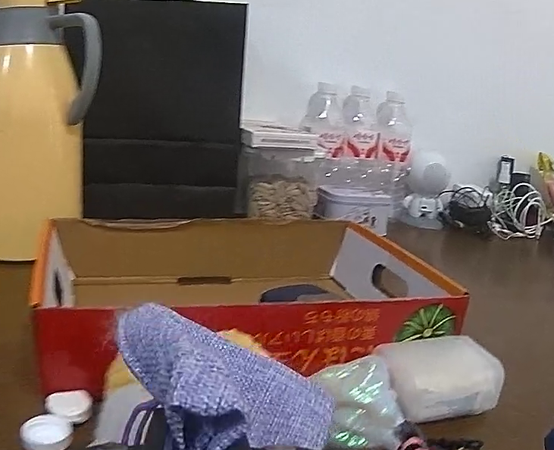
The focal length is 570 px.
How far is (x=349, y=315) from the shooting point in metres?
0.395

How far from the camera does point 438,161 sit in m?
0.958

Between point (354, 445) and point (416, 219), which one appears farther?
point (416, 219)

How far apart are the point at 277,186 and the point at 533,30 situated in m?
0.664

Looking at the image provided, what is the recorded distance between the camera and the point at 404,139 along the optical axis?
94.0 cm

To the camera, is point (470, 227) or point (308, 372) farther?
point (470, 227)

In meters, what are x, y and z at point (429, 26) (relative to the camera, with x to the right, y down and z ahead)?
(0.280, -0.360, 0.956)

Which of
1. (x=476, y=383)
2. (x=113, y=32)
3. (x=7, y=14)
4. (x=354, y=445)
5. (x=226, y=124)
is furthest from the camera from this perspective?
(x=226, y=124)

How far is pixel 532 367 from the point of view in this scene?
1.571 feet

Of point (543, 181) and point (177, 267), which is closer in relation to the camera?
point (177, 267)

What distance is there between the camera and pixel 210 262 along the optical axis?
1.945ft

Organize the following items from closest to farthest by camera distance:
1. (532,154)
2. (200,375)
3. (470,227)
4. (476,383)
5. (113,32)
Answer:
1. (200,375)
2. (476,383)
3. (113,32)
4. (470,227)
5. (532,154)

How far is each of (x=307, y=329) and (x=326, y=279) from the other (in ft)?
0.842

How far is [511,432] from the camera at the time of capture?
37.1 cm

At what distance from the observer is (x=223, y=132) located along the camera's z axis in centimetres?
78.0

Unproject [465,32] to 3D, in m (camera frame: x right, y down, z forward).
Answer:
(0.358, -0.363, 0.979)

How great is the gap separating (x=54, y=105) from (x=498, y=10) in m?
0.838

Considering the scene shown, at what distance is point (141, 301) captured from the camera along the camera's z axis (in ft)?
1.742

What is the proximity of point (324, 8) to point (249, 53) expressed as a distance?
15.2 cm

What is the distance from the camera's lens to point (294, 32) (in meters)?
0.890

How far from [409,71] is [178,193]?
0.477 metres

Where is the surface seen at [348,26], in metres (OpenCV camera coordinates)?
(0.127, -0.335, 0.914)

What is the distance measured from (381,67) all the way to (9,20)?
0.618m
